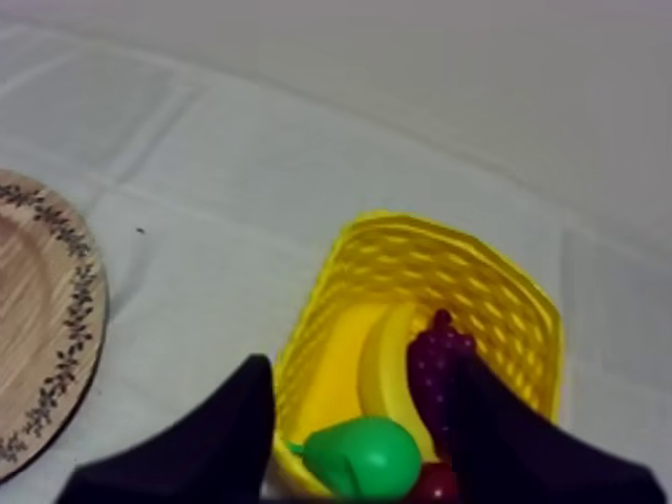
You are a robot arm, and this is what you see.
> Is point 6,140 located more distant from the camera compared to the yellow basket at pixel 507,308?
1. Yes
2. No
1. Yes
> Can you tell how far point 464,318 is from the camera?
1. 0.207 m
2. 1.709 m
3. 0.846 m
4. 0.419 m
4. 0.419 m
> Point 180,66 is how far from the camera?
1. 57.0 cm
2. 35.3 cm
1. 57.0 cm
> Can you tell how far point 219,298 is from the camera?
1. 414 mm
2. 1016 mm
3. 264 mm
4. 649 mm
1. 414 mm
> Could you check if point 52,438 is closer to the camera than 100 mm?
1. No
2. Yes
1. No
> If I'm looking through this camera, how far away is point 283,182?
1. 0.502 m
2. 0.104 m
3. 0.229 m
1. 0.502 m
